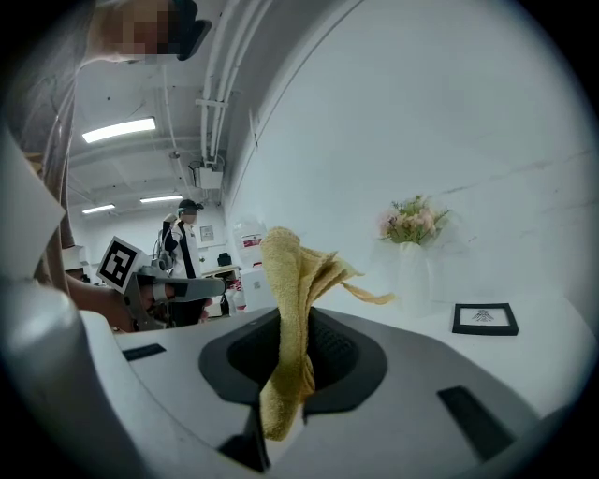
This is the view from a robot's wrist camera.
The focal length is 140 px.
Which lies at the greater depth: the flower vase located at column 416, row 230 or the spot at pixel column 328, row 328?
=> The flower vase located at column 416, row 230.
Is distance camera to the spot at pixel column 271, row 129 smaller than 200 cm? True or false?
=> True.
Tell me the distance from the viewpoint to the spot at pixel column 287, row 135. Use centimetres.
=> 85 cm.
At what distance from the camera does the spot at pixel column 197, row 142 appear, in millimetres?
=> 2236 mm.
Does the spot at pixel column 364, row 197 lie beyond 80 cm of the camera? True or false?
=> False.
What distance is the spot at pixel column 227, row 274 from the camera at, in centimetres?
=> 374 cm.
